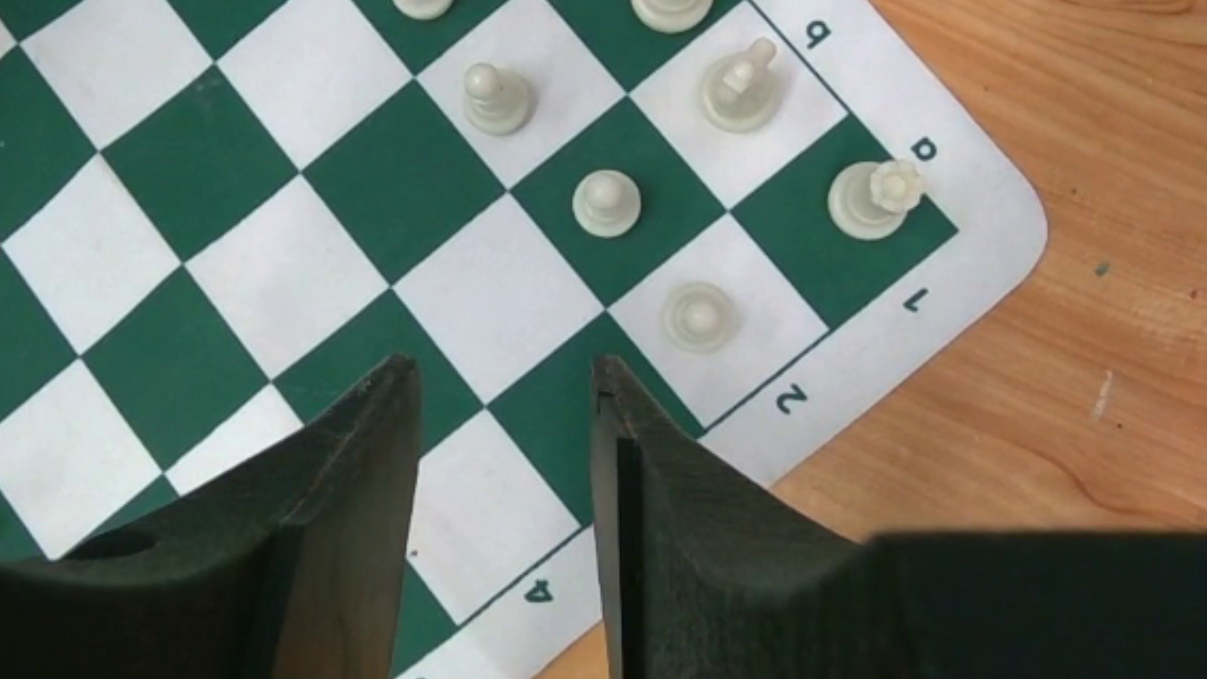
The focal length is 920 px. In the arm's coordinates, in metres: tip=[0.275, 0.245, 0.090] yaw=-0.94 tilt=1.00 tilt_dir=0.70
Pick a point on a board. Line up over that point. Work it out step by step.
Board: at (167, 203)
Where the gripper would land: (545, 380)
Error right in the picture: about -0.096 m
Error up in the picture: about 0.044 m
Picture right, in the arm's axes = (cos(yaw), sin(yaw)) = (cos(-0.94), sin(-0.94)) = (0.590, -0.808)
Picture up, in the arm's axes = (-sin(yaw), cos(yaw)) = (0.808, 0.590)
Move = error right * picture right + error up * picture up = -0.096 * (0.590, -0.808) + 0.044 * (0.808, 0.590) = (-0.021, 0.104) m
Goal = tip + move = (0.275, 0.245) + (-0.021, 0.104) = (0.254, 0.349) m
Distance to move = sqrt((-0.021)^2 + 0.104^2) = 0.106 m
Lined up before moving (within 0.02 m)? 0.106 >= 0.02, so no
